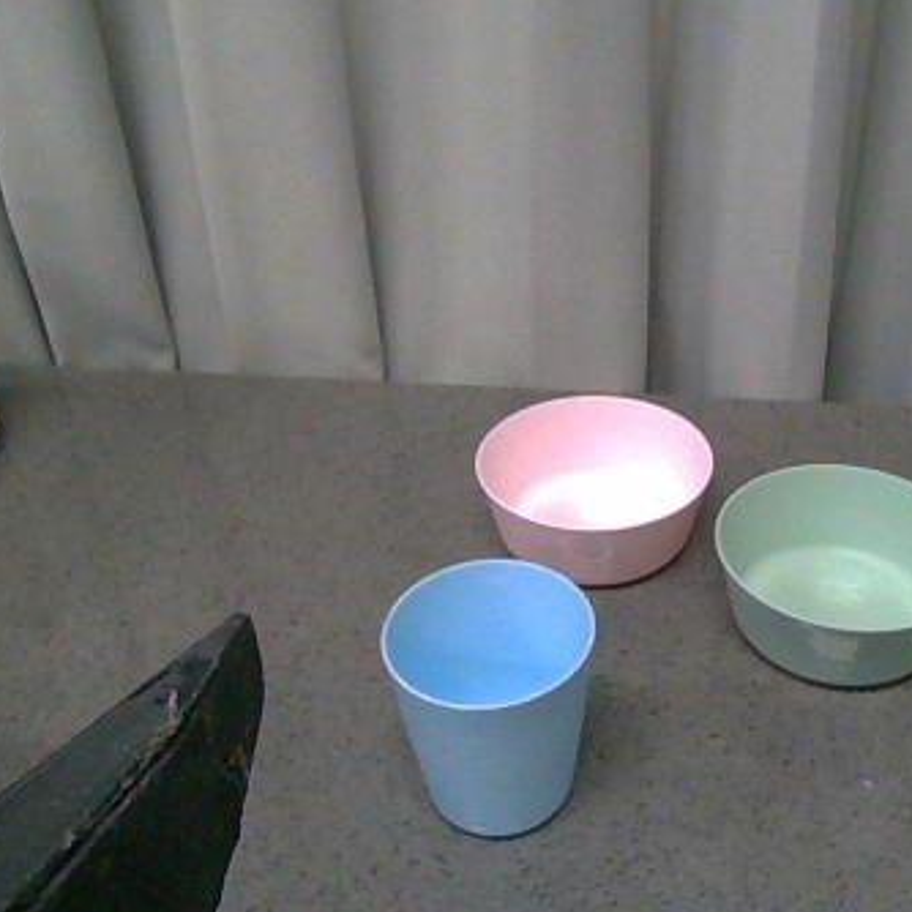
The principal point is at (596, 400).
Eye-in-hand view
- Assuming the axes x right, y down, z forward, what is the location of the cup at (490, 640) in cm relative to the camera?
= (-4.2, 9.5, 43.0)
